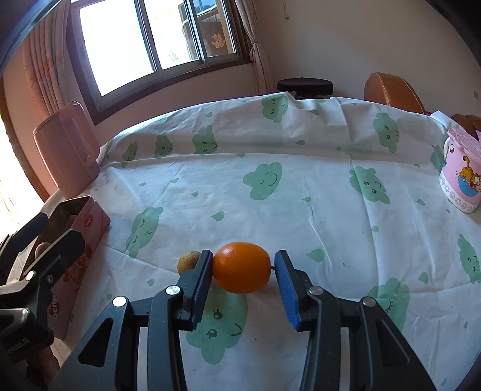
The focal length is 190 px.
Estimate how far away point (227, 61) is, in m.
1.478
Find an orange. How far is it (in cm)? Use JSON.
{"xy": [241, 267], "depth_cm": 10.5}
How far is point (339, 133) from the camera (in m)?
0.215
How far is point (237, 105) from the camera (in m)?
0.271
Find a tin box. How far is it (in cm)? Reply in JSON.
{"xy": [89, 216], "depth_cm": 18.2}
